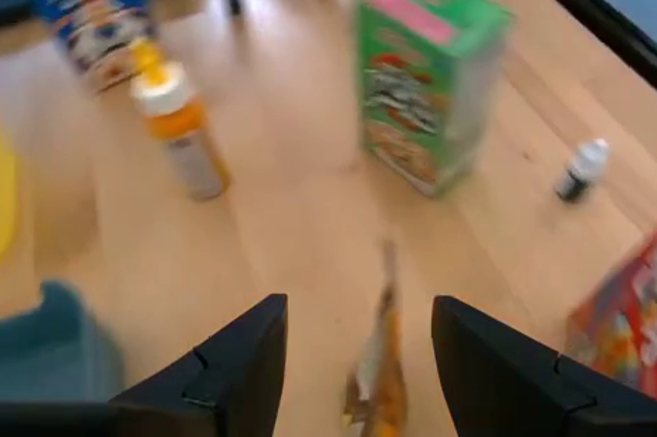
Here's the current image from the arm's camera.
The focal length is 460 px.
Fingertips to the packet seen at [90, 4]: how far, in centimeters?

35.3

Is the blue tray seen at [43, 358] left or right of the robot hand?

left

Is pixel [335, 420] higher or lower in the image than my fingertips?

lower

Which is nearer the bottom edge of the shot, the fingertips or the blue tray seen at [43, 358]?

the blue tray seen at [43, 358]

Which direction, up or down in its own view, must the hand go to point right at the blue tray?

down

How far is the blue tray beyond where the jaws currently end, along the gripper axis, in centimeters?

13.6

